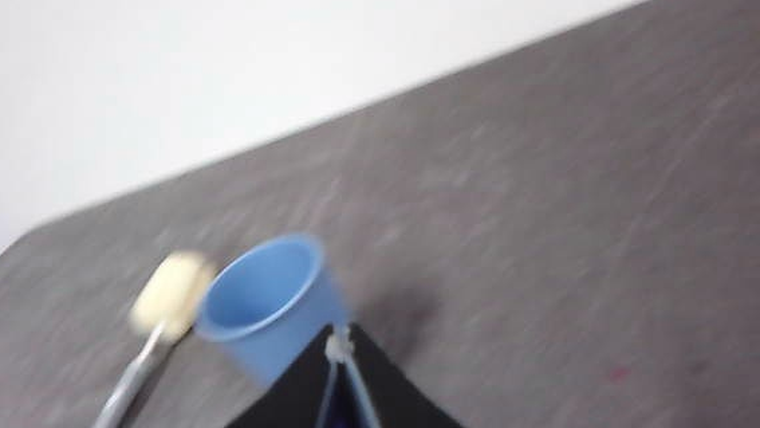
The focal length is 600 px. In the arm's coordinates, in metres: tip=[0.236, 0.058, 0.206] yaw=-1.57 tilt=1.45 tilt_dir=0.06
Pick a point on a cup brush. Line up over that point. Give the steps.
Cup brush: at (149, 338)
Going straight down, the gripper lands: below the picture
Gap right in the picture ≈ -0.253 m
Gap up in the picture ≈ 0.302 m
Picture right, in the arm's axes = (cos(yaw), sin(yaw)) = (cos(-1.57), sin(-1.57)) = (0.001, -1.000)
Picture up, in the arm's axes = (-sin(yaw), cos(yaw)) = (1.000, 0.001)
Move = gap right × picture right + gap up × picture up = -0.253 × (0.001, -1.000) + 0.302 × (1.000, 0.001) = (0.302, 0.253) m
Goal = tip + move = (0.236, 0.058) + (0.302, 0.253) = (0.538, 0.311) m
Length of the move = √(0.302² + 0.253²) = 0.394 m
Lined up already (within 0.02 m)? 0.394 ≥ 0.02, so no
